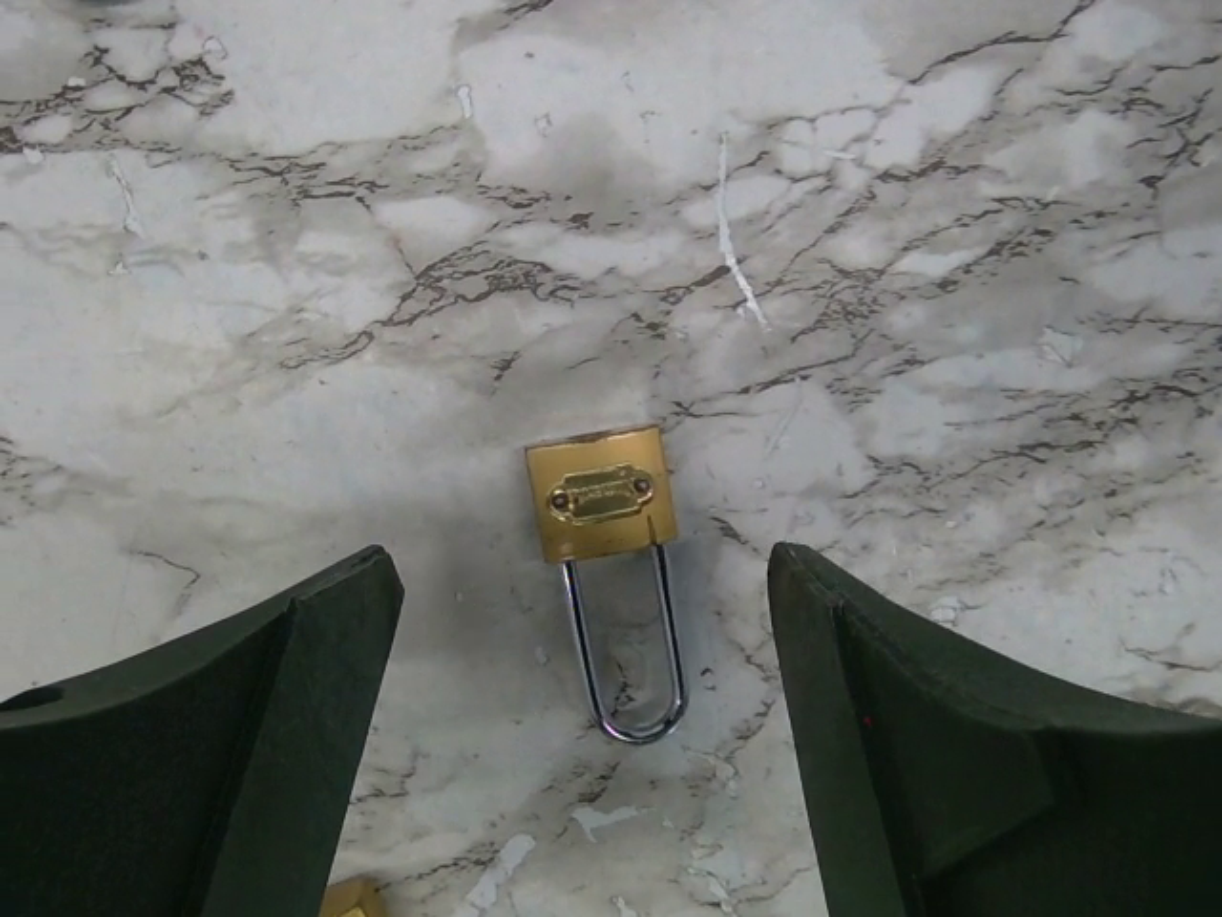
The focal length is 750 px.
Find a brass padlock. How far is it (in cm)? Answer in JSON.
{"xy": [600, 486], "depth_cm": 16.1}
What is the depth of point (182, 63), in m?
0.154
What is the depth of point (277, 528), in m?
0.167
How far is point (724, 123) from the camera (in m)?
0.165
